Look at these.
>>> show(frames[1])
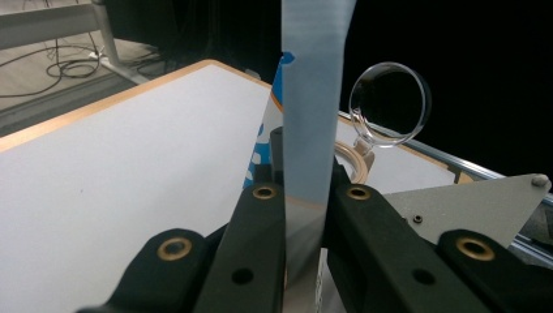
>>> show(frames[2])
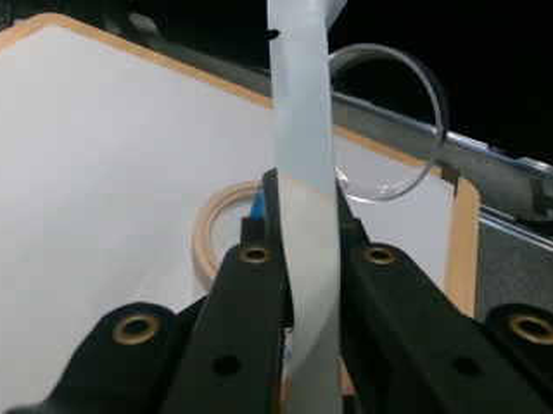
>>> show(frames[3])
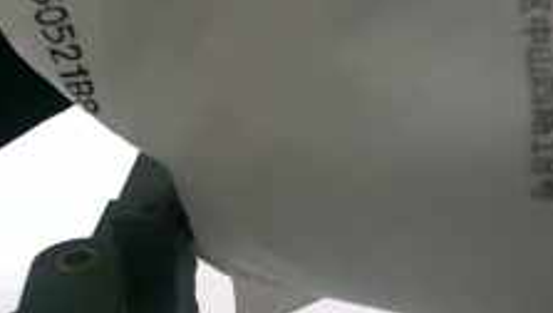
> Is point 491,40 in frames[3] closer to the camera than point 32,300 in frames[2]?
yes
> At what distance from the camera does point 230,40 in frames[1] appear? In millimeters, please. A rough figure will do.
roughly 1563 mm
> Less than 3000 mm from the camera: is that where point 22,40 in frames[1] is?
yes
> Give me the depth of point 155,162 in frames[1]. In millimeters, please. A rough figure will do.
roughly 376 mm
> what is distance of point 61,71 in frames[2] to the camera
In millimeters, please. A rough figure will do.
roughly 396 mm
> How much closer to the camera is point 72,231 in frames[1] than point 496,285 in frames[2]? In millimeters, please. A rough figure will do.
860 mm
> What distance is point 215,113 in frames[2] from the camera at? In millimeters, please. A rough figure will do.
roughly 401 mm
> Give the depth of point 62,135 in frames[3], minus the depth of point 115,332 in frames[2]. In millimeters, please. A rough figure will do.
420 mm
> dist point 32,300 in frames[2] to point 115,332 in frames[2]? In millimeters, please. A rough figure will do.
roughly 241 mm
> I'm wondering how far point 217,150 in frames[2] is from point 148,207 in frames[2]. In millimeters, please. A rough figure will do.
roughly 93 mm
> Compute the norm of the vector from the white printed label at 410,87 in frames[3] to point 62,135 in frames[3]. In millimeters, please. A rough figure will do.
roughly 471 mm
